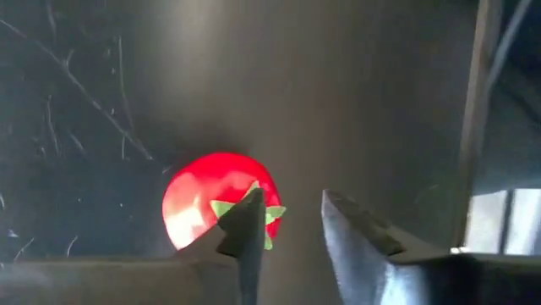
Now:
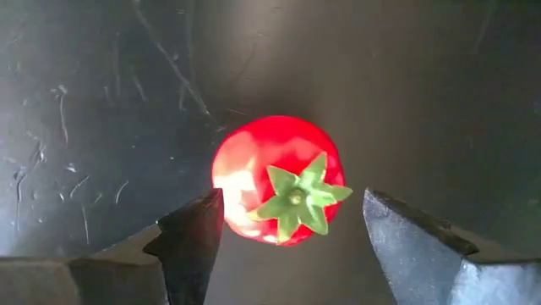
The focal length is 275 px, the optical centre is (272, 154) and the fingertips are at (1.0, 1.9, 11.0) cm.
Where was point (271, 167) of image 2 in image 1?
[214, 202]
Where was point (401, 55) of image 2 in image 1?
[311, 87]
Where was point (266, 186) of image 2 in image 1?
[212, 219]
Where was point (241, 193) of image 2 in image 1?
[192, 228]
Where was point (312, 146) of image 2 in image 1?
[246, 176]
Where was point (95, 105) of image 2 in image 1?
[32, 168]
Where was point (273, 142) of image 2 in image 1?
[213, 179]
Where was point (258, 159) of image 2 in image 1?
[202, 196]
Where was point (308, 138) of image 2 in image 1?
[243, 169]
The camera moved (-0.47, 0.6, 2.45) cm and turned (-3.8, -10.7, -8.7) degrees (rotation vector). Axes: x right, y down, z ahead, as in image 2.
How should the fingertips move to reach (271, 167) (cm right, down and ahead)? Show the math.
In image 1: (214, 202)
Lens distortion: small, but the parallax is too slight for a reliable depth
Depth by eye ≈ 11.2 cm
Right of the camera = (x − centre x) × depth / focal length = (271 − 272) × 11.2 / 275 = 0.0 cm
Down from the camera = (y − centre y) × depth / focal length = (167 − 154) × 11.2 / 275 = 0.5 cm
From the fingertips = (right, down, depth) − fingertips = (0.0, 0.5, 11.2) − (1.0, 1.9, 11.0) = (-1.0, -1.4, 0.2) cm
If I closed now, would that point be between the fingertips? maybe
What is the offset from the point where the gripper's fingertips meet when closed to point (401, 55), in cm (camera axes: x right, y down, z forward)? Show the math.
In image 1: (311, 87)
Lens distortion: small
With the camera's turn undone = (311, 87) rotated by (3.8, 10.7, 8.7) degrees = (379, 75)
Shift in x = 379 − 401 = -22 px
Pixels from centre = 379 − 272 = 107 px
Depth = (focal length × move right − pixels from centre × move ahead) / shift = (275 × (-0.47) − 107 × 2.45) / (-22) = (-129.25 − 262.15) / (-22) = -391.4 / (-22) = 17.8 cm
Right of the camera = (x − centre x) × depth / focal length = (401 − 272) × 17.8 / 275 = 8.3 cm
Down from the camera = (y − centre y) × depth / focal length = (55 − 154) × 17.8 / 275 = -6.4 cm
From the fingertips = (right, down, depth) − fingertips = (8.3, -6.4, 17.8) − (1.0, 1.9, 11.0) = (7.3, -8.3, 6.8) cm
If I closed now, would that point be between the fingertips? no
